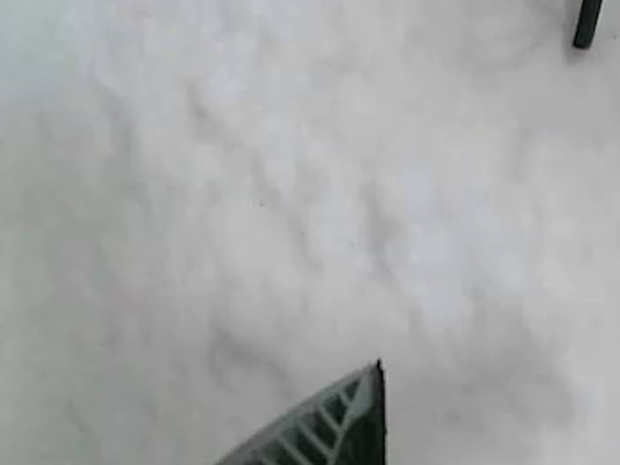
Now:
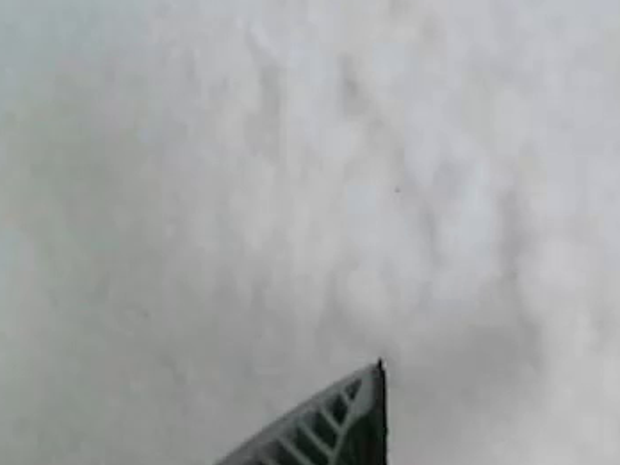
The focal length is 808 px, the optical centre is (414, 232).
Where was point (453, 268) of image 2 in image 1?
[329, 269]
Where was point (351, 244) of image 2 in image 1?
[228, 265]
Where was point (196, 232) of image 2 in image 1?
[78, 282]
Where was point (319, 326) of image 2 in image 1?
[212, 351]
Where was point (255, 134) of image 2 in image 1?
[116, 175]
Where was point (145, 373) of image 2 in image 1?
[54, 429]
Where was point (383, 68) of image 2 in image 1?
[227, 86]
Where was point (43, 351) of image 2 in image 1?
out of view
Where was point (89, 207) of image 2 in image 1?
out of view
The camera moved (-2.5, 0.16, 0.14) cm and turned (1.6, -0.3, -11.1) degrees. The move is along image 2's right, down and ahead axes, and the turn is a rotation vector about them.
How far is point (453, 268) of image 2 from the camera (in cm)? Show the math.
Same point in image 1: (329, 269)
Lens distortion: small
Corrected for the turn = (329, 269) rotated by (-1.6, 0.3, 11.1) degrees = (325, 275)
Shift in x = 325 − 453 = -128 px
Pixels from centre = 325 − 414 = -89 px
Depth = (focal length × move right − pixels from centre × move ahead) / shift = (808 × (-2.5) − (-89) × 0.14) / (-128) = (-2020 − (-12.46)) / (-128) = -2007.54 / (-128) = 15.7 cm
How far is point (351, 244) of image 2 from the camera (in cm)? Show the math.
Same point in image 1: (228, 265)
Lens distortion: small
Corrected for the turn = (228, 265) rotated by (-1.6, 0.3, 11.1) degrees = (227, 251)
Shift in x = 227 − 351 = -124 px
Pixels from centre = 227 − 414 = -187 px
Depth = (focal length × move right − pixels from centre × move ahead) / shift = (808 × (-2.5) − (-187) × 0.14) / (-124) = (-2020 − (-26.18)) / (-124) = -1993.82 / (-124) = 16.1 cm
